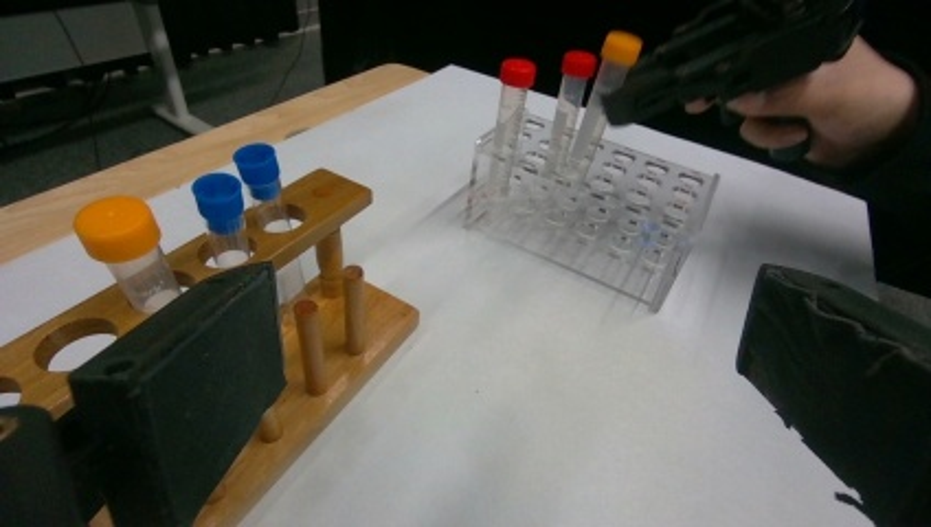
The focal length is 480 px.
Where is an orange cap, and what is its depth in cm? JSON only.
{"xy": [117, 231], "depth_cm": 14.3}
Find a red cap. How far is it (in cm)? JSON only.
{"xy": [519, 71], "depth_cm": 28.9}
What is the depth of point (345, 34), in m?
1.43
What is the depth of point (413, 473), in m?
0.22
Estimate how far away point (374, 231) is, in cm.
35.5
